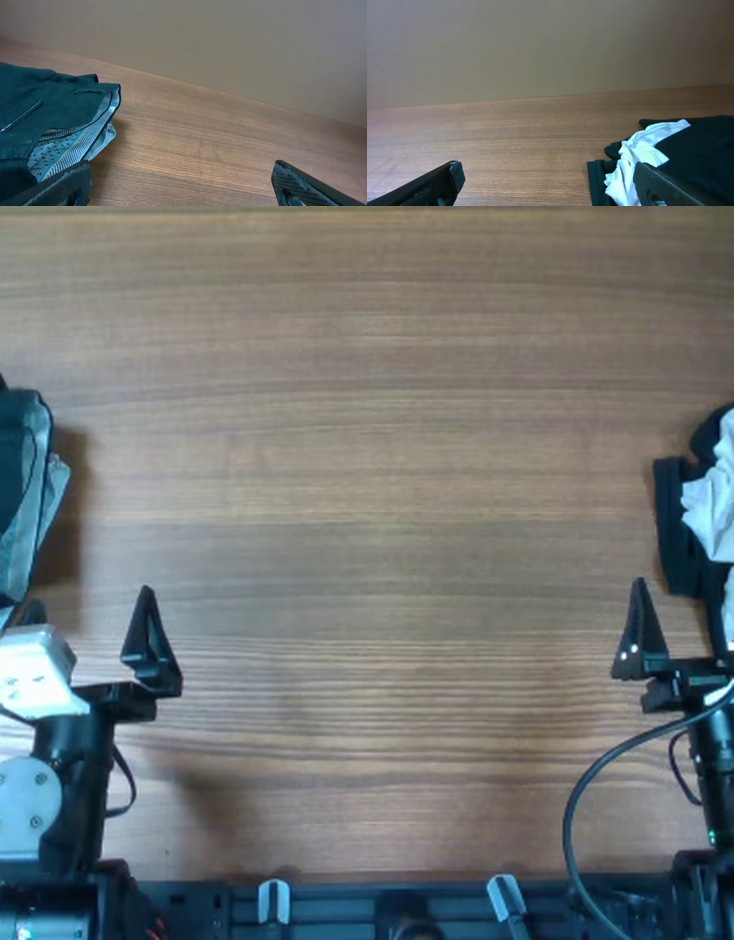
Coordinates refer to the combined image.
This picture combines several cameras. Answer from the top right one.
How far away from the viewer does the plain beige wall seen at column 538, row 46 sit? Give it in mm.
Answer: The distance between the lens and the plain beige wall seen at column 538, row 46 is 564 millimetres.
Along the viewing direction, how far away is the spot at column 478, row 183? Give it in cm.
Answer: The distance between the lens and the spot at column 478, row 183 is 33.1 centimetres.
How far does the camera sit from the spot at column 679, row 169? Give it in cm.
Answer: The distance between the lens and the spot at column 679, row 169 is 28.8 centimetres.
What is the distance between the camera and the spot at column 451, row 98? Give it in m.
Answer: The spot at column 451, row 98 is at a depth of 0.667 metres.
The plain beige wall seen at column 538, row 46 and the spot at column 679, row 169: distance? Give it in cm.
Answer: Taking depth into account, the plain beige wall seen at column 538, row 46 and the spot at column 679, row 169 are 45.5 centimetres apart.
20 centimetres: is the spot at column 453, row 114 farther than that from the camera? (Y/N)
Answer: Y
